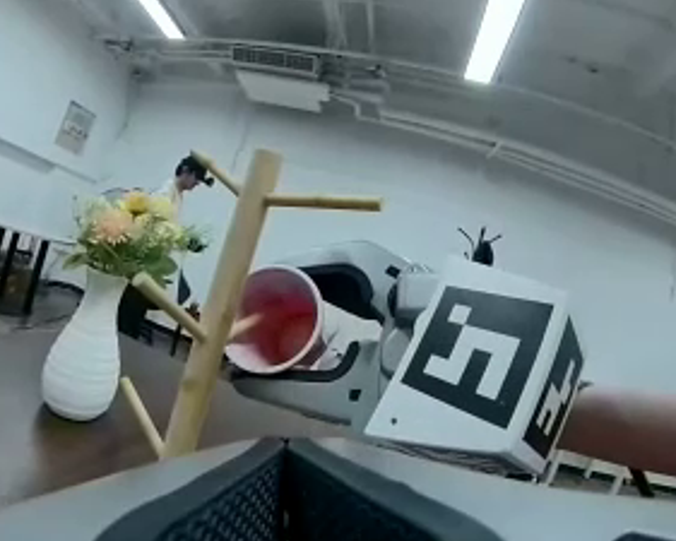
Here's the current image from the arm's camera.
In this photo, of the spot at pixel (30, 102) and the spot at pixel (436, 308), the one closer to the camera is the spot at pixel (436, 308).
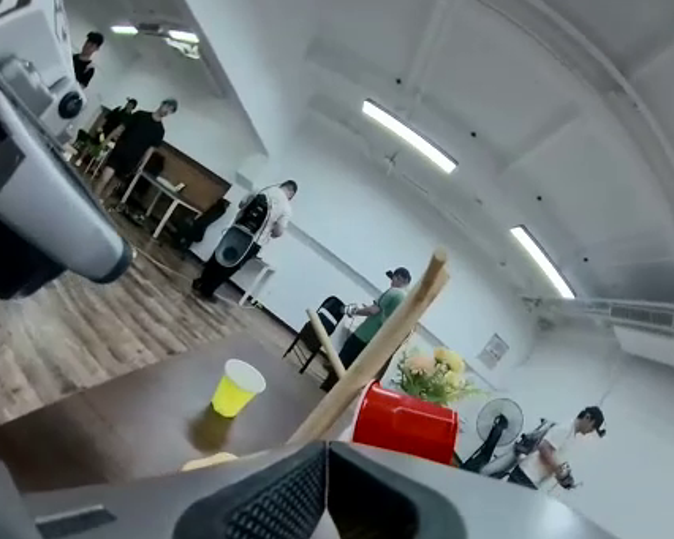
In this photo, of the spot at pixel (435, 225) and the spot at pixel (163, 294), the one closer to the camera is the spot at pixel (163, 294).
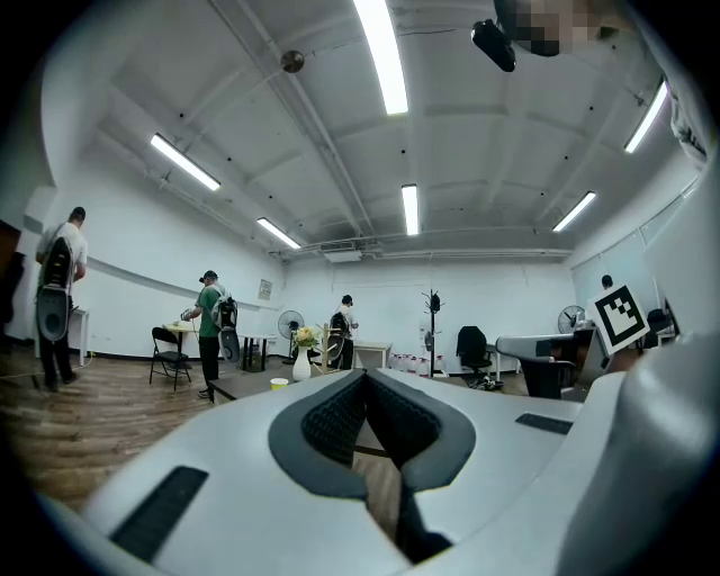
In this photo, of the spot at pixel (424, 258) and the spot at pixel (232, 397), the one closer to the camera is the spot at pixel (232, 397).
